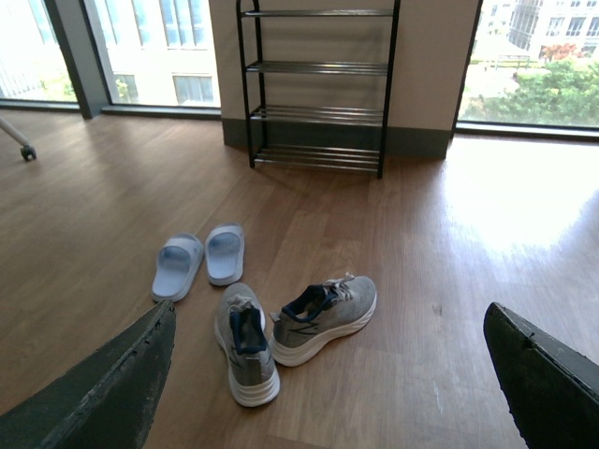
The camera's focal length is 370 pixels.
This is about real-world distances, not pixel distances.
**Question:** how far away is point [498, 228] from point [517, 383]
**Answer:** 1.072 m

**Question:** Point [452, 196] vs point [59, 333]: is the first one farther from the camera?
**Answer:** yes

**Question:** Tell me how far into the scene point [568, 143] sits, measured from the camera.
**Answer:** 1.543 m

